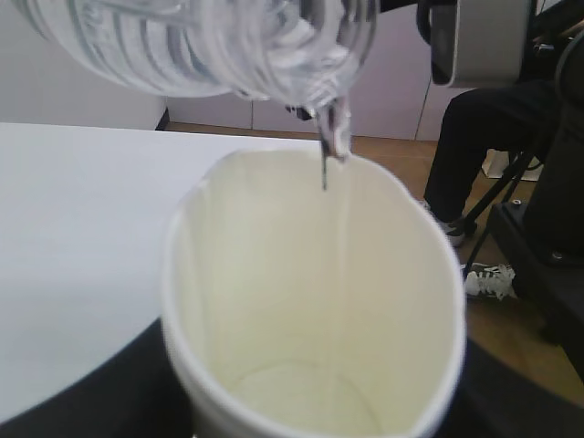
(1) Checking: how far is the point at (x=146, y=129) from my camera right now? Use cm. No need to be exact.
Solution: The depth of the point at (x=146, y=129) is 160 cm.
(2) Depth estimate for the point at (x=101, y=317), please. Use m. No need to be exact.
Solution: Measured from the camera, the point at (x=101, y=317) is 0.29 m away.
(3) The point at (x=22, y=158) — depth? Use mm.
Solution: The point at (x=22, y=158) sits 438 mm from the camera.
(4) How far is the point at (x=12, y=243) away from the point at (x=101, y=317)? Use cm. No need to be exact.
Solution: The distance from the point at (x=12, y=243) to the point at (x=101, y=317) is 11 cm.
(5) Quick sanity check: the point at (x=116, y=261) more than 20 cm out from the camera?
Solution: yes
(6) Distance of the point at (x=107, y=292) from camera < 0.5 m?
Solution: yes
